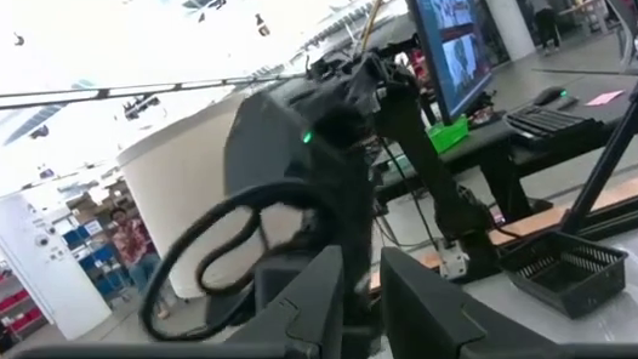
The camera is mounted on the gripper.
(1) Give the depth of pixel 75,20 relative to the camera. Report lengths in meters. Number only.
Solution: 3.55
(2) Compared with pixel 308,20, is pixel 444,53 farther from the camera? Answer yes or no.
Solution: no
(3) pixel 500,297 further than 0.9 m from cam
Answer yes or no.
Solution: no
(4) What's the distance to pixel 100,193 from the camera position? Report lengths in meters. Number only.
Solution: 4.96
(5) Tell me how far into the scene pixel 57,322 sits, measured from the camera. Report lengths in meters. Number only.
Solution: 4.52
(6) How far is pixel 13,137 from me, looking through this camera? Report lengths in meters. Number only.
Solution: 4.24
